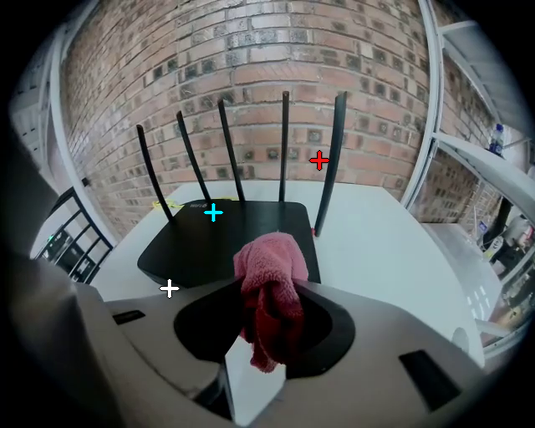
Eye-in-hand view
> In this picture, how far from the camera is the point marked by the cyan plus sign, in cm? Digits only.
22.5
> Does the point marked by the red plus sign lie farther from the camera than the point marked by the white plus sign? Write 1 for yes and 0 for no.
1
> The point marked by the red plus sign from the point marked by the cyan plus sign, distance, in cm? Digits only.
36.0
